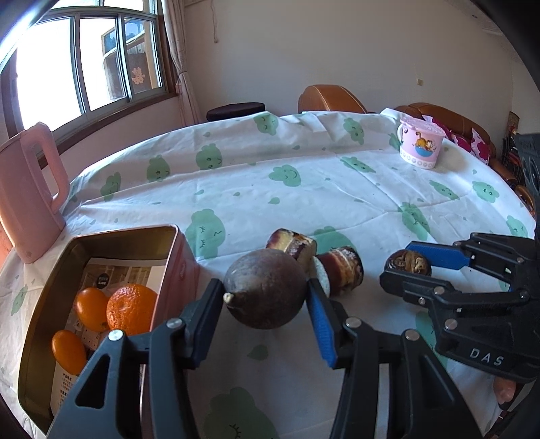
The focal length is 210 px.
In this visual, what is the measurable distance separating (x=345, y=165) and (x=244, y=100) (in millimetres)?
2247

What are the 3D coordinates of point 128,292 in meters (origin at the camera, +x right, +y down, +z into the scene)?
(-0.094, 0.042, 0.116)

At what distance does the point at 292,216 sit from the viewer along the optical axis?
0.713 ft

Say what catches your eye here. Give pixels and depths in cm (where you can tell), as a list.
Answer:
- pink jug [28, 192]
- desk [303, 188]: 25.7 cm
- round brown fruit [266, 290]: 9.9 cm
- open tin box [101, 243]: 16.1 cm

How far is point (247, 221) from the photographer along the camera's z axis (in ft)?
0.706

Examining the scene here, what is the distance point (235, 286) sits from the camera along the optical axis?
0.103m

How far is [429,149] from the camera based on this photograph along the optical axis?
0.273 metres

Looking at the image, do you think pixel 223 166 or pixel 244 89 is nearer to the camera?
pixel 223 166

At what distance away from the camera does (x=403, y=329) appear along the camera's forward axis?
0.115m

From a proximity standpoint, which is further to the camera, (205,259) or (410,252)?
(205,259)

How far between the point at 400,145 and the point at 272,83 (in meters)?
2.121

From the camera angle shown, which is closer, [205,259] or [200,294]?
[200,294]

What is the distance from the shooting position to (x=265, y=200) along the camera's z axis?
0.242 meters

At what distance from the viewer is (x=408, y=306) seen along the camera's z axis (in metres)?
0.128

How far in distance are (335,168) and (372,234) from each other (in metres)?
0.147

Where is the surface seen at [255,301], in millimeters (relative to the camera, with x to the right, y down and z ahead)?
(-4, 35, 98)

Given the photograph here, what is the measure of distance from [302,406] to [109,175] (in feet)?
1.381

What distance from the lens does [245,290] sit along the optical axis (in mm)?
100
